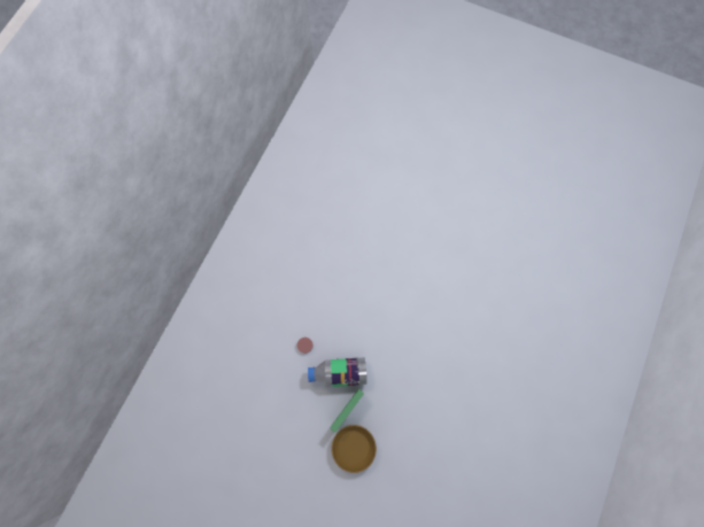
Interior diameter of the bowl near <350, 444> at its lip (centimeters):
8.5 cm
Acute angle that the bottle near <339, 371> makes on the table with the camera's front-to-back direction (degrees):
83°
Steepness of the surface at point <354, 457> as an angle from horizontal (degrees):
2°
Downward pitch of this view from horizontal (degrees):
75°
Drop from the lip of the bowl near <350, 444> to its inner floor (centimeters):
1.9 cm
